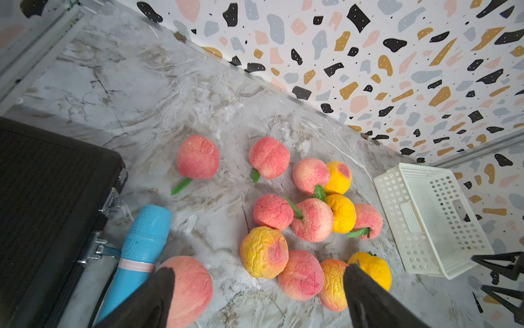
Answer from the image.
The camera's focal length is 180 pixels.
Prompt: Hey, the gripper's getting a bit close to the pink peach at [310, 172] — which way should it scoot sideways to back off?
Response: left

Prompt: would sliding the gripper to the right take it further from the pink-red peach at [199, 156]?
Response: yes

